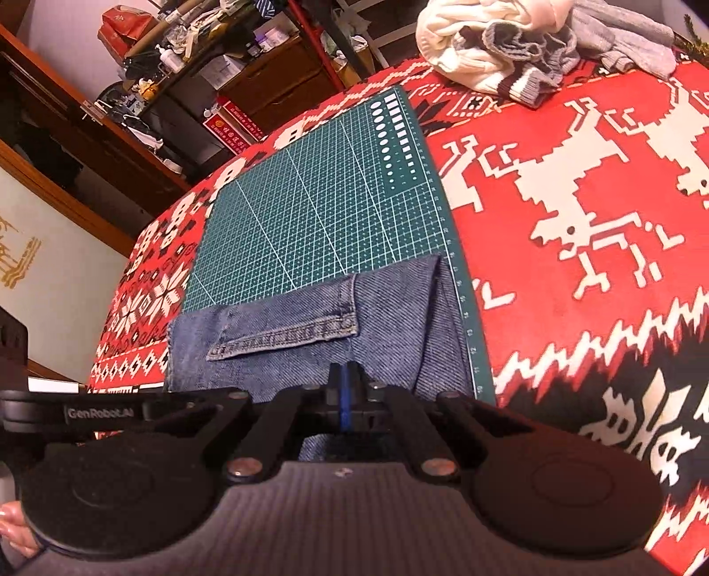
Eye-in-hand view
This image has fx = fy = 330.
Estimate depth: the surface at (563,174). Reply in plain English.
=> The camera sees the surface at (563,174) at a depth of 16.5 cm.
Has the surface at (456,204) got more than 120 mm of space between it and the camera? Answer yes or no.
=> Yes.
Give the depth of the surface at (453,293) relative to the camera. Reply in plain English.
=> The camera sees the surface at (453,293) at a depth of 16.7 cm.
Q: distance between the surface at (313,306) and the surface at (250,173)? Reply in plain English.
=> The surface at (313,306) and the surface at (250,173) sit about 30.7 cm from each other.
